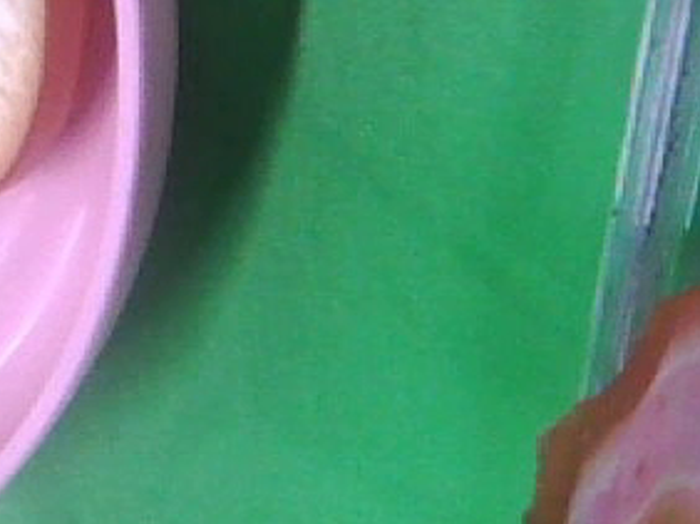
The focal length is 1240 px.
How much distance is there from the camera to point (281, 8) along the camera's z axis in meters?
0.19

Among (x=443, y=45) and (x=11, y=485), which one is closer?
(x=443, y=45)

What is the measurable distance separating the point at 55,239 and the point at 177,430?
38 mm

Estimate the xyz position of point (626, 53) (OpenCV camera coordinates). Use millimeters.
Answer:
(39, -30, 175)

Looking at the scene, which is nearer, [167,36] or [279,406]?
[167,36]

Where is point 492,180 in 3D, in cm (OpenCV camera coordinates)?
(2.1, -1.2, 18.6)

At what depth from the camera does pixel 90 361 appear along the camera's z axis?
18.1 cm

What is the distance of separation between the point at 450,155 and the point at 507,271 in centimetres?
2.0

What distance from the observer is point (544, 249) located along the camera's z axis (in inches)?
7.35

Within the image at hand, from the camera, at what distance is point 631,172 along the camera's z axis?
179 mm

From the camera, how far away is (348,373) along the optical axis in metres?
0.20

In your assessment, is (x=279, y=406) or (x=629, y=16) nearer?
(x=629, y=16)

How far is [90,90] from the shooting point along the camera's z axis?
184 millimetres

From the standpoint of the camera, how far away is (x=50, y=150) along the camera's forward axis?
0.619ft

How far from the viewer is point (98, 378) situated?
0.709 ft

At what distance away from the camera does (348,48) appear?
0.19m

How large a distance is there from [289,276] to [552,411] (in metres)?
0.05

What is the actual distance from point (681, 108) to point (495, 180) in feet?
0.10

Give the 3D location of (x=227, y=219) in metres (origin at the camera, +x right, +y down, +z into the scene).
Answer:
(-0.019, -0.007, 0.201)
